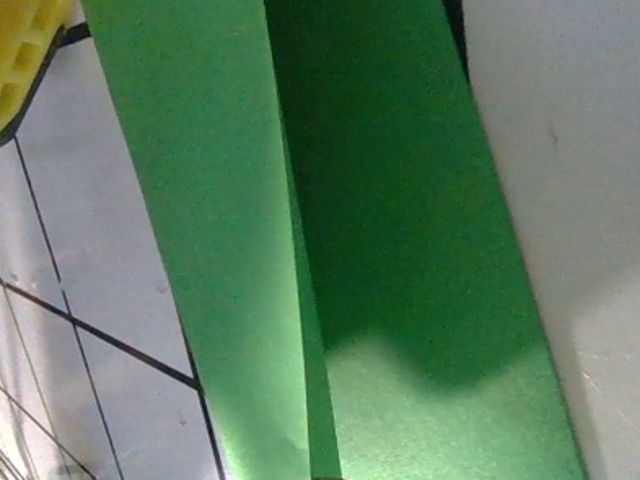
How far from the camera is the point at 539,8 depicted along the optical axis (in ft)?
0.25

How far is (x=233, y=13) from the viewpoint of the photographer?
0.357 ft

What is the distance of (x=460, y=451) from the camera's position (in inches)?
4.26

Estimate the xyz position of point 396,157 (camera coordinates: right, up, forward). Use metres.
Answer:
(0.011, 0.012, 0.097)

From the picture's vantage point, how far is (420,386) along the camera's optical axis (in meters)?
0.11

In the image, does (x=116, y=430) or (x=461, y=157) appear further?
(x=116, y=430)

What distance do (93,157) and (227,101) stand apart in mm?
86

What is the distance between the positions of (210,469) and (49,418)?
19.9 centimetres

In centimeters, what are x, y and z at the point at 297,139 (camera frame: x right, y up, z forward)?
(-0.4, 1.7, 11.0)

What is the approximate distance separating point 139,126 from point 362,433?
84mm

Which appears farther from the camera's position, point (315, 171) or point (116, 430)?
point (116, 430)

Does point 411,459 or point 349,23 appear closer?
point 349,23

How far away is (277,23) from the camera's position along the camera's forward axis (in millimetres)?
105

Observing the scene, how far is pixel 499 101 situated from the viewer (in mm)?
84

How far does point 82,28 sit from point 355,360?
0.372ft

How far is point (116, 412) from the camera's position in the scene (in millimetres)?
253

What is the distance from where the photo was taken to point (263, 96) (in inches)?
4.37
